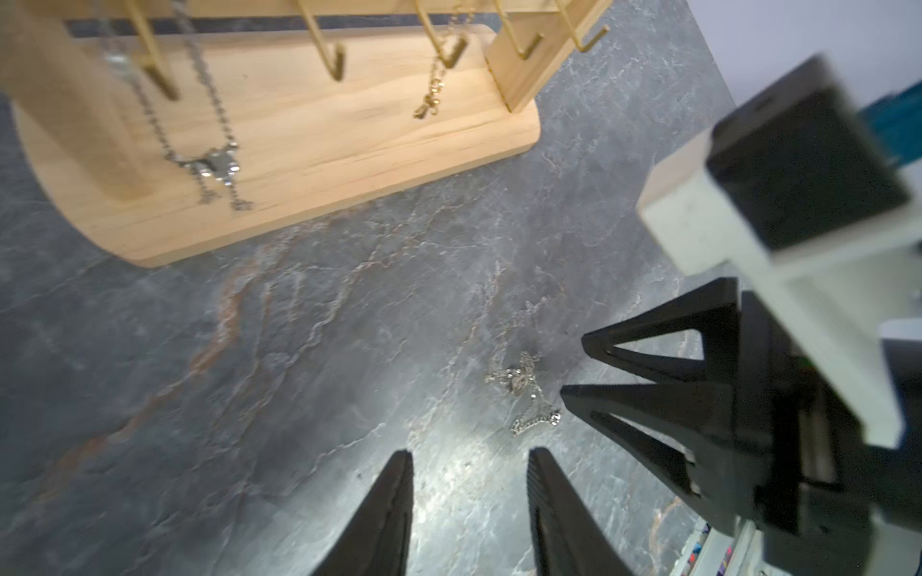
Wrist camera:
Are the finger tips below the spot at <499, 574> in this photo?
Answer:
No.
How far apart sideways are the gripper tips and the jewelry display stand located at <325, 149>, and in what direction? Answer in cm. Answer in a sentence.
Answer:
Taken left-right from the claw, the jewelry display stand located at <325, 149> is located 7.1 cm left.
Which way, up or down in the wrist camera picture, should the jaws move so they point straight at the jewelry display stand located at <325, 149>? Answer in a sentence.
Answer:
In this camera frame, the fingers aim at the jewelry display stand located at <325, 149> once they move up.
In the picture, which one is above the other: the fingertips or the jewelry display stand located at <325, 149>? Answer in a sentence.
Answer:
In the picture, the jewelry display stand located at <325, 149> is above the fingertips.
